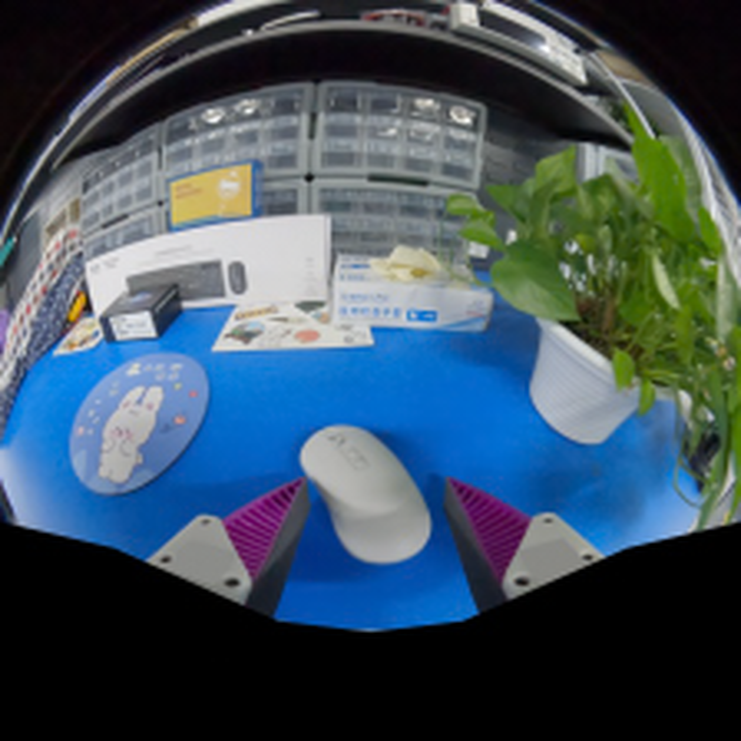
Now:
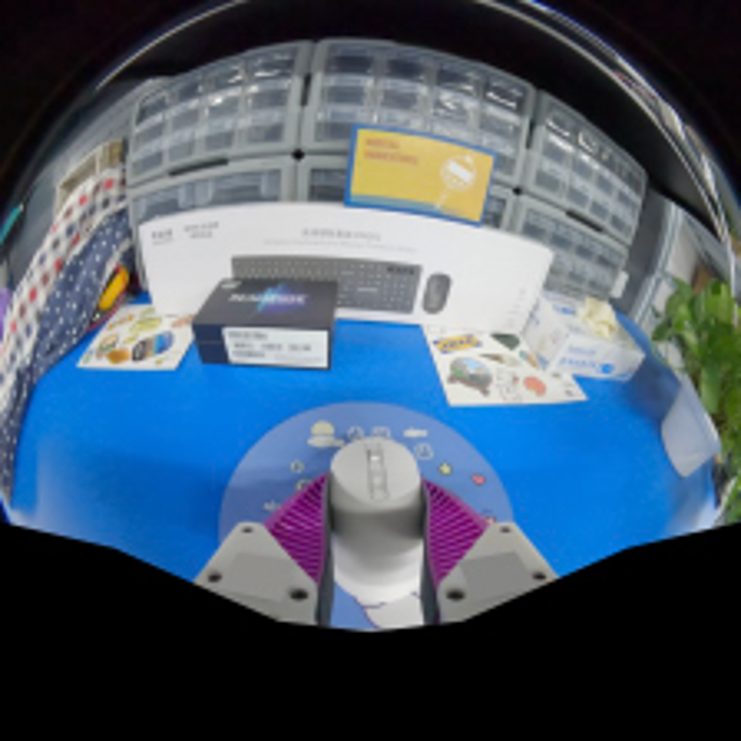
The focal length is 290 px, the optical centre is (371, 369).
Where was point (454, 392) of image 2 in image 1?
[222, 343]
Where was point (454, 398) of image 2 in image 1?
[217, 347]
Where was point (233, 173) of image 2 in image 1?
[131, 223]
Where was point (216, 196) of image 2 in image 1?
[124, 239]
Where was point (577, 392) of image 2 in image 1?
[363, 339]
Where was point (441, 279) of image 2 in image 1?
[237, 266]
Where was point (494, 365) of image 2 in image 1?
[274, 324]
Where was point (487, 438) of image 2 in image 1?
[224, 371]
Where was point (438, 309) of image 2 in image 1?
[242, 290]
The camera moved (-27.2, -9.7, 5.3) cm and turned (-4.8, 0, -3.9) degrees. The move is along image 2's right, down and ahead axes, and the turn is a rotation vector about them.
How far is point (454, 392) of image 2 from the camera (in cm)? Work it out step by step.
Same point in image 1: (222, 343)
Lens distortion: too large to triangulate
Depth ≈ 28.4 cm
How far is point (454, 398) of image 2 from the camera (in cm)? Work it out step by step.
Same point in image 1: (217, 347)
Lens distortion: too large to triangulate
Depth ≈ 27.7 cm
